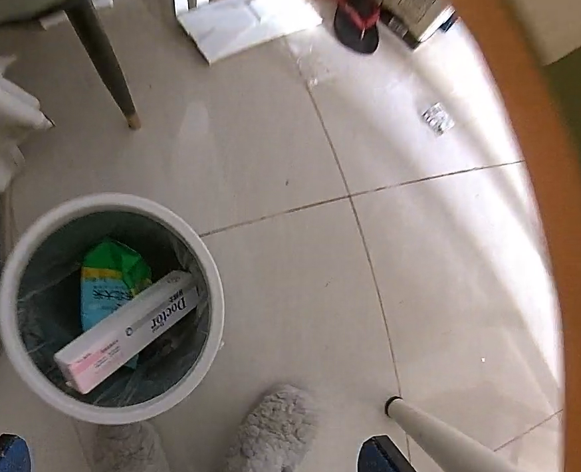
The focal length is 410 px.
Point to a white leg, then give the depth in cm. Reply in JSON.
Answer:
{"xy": [449, 443], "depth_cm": 48.4}

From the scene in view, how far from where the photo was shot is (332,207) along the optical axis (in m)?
0.730

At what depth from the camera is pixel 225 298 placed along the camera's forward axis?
670 millimetres

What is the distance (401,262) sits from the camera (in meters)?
0.744

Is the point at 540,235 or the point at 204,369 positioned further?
the point at 540,235

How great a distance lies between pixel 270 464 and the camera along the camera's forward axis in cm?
58.6

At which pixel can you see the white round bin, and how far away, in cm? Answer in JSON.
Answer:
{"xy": [36, 377], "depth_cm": 36.6}

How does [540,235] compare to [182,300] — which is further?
[540,235]

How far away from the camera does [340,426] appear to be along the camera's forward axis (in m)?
0.683

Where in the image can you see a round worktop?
(542,204)

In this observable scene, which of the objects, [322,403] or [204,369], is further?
[322,403]

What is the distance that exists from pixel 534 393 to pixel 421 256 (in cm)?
44.9

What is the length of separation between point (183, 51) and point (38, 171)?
35.4cm

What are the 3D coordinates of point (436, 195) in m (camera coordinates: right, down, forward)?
(0.290, -0.090, 0.778)

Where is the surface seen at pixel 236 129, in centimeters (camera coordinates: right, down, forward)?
(-8.8, -19.1, 71.6)

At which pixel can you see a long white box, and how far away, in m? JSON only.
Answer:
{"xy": [129, 330], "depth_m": 0.440}

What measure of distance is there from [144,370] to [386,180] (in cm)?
53.7

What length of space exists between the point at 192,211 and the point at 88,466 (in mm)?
495

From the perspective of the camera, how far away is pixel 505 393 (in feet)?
2.516

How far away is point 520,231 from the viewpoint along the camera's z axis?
818 mm

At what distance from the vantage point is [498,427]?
756mm
